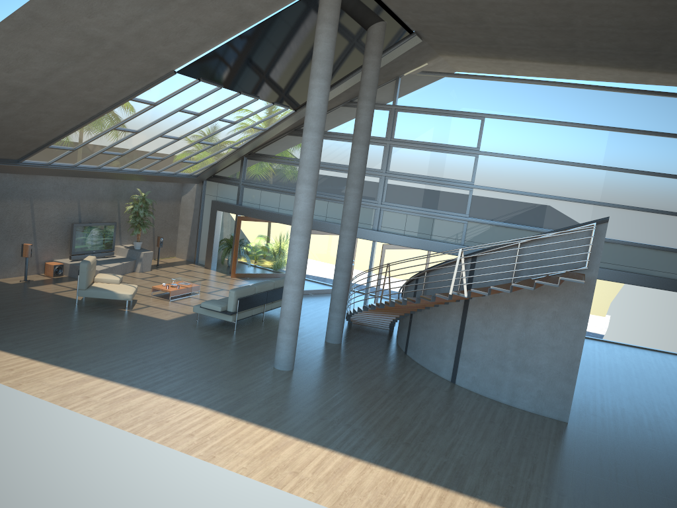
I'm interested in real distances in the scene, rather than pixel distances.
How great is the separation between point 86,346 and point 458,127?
34.4 feet

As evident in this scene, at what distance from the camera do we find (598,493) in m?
7.87

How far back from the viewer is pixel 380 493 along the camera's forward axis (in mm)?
7129

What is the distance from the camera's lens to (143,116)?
12.9m

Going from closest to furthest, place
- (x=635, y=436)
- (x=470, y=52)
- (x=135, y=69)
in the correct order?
(x=635, y=436), (x=135, y=69), (x=470, y=52)

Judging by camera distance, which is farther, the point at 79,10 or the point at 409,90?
the point at 409,90

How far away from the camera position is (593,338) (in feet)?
55.5

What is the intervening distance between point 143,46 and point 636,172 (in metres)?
11.7

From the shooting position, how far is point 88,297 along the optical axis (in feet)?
46.0

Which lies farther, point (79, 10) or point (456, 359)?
point (456, 359)

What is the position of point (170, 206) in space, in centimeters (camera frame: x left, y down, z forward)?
(575, -162, 2003)

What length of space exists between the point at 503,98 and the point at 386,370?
26.1 ft

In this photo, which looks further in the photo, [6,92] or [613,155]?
[613,155]

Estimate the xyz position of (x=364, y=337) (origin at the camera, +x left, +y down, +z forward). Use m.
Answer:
(-0.62, 1.98, 13.85)

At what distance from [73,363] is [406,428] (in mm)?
5653

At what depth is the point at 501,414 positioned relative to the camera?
10.2m

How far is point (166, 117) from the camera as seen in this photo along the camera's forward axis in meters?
13.3

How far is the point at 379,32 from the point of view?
1212cm

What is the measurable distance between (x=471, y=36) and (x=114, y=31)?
7654mm

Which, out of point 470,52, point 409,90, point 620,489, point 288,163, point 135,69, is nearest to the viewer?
point 620,489

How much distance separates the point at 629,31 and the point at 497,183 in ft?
16.7

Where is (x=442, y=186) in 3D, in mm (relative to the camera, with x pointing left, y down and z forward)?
(-2816, -1814, 15853)

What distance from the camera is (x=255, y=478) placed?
7085 millimetres
